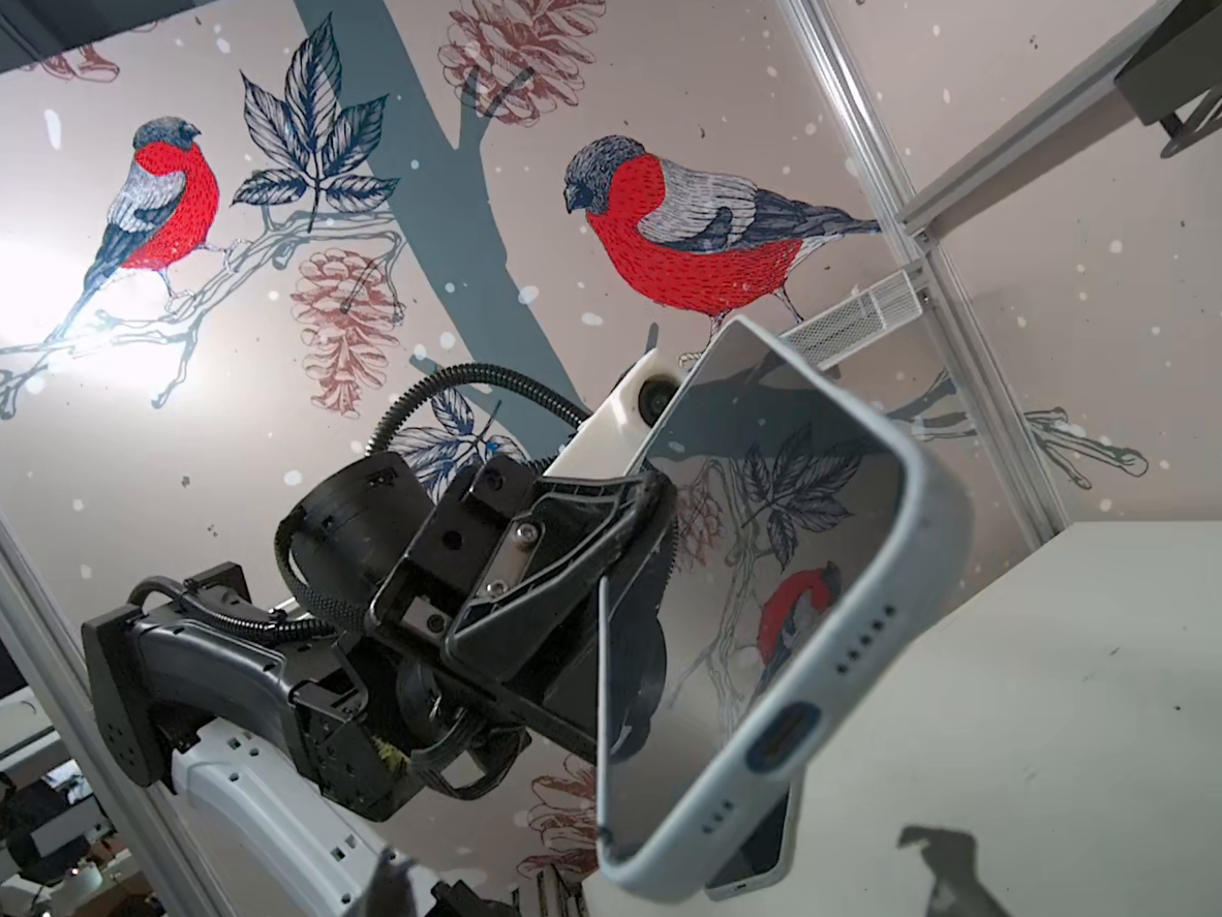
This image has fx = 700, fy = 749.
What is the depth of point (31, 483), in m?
0.67
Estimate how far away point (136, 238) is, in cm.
69.9
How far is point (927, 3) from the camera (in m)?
0.74
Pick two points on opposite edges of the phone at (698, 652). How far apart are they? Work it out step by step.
Physical size ≈ 7.9 cm
Edges: (596, 793), (873, 411)
Size in pixels = √((873 − 596)² + (793 − 411)²) = 472 px
